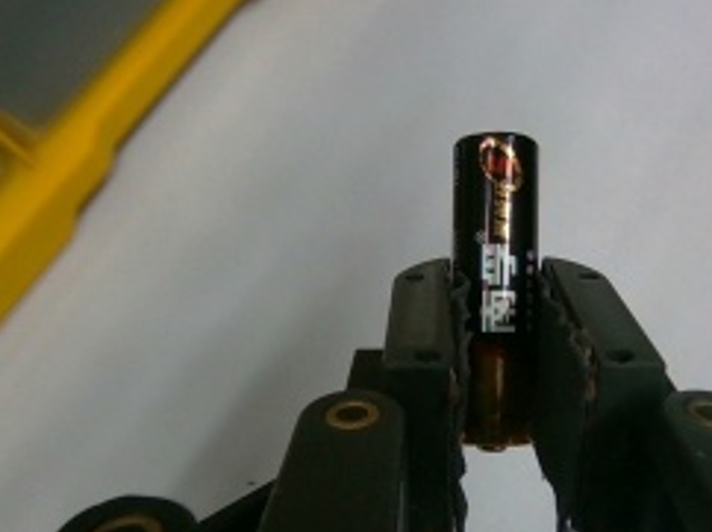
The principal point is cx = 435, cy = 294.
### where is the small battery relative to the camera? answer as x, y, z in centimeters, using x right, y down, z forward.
[0.8, -2.0, 8.9]

